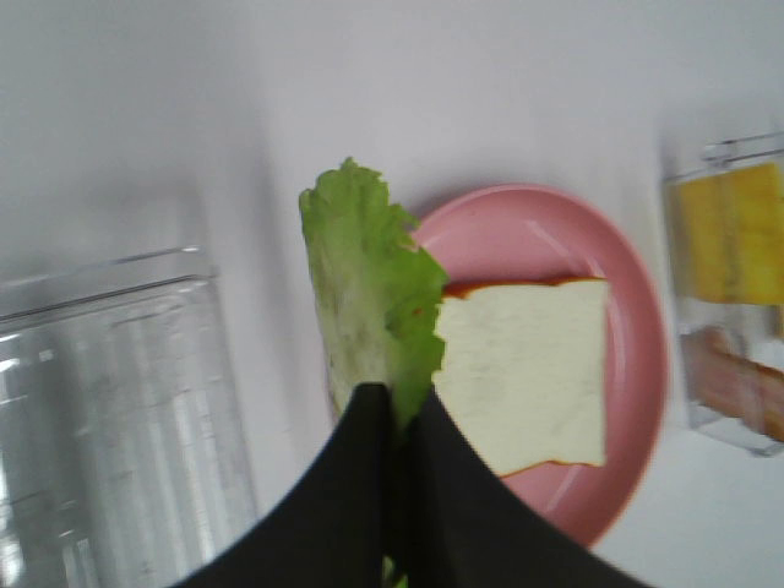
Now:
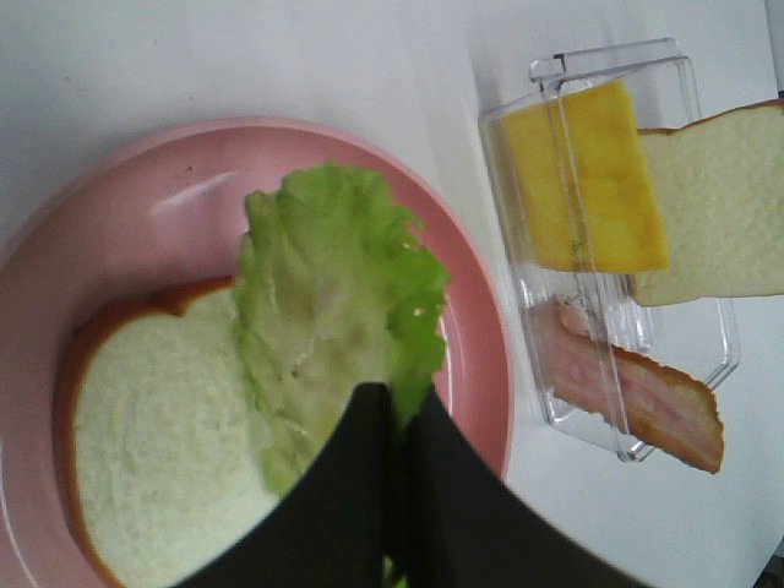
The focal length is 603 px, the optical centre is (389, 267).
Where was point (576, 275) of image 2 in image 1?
[726, 306]
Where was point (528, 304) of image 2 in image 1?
[686, 331]
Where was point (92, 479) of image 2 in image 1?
hidden
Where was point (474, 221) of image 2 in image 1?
[648, 259]
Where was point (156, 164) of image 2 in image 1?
[461, 206]
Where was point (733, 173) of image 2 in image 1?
out of view
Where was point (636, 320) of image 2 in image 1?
[782, 358]
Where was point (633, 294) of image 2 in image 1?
[781, 335]
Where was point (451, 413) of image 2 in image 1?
[619, 395]
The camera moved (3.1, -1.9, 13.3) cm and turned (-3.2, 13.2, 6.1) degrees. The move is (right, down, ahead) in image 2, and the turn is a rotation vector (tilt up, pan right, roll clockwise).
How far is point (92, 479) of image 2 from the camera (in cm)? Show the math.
Same point in image 1: hidden, so can't triangulate
Depth: about 16.5 cm
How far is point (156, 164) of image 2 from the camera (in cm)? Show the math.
Same point in image 1: (461, 206)
Lens distortion: small
Without the rotation = (461, 206) rotated by (3.2, -13.2, -6.1) degrees = (313, 172)
Shift in x = 313 - 156 = 157 px
Pixels from centre = 313 - 389 = -76 px
Depth = (focal length * move right - pixels from centre * move ahead) / shift = (603 * 3.1 - (-76) * 13.3) / 157 = (1869.3 - (-1010.8)) / 157 = 2880.1 / 157 = 18.3 cm
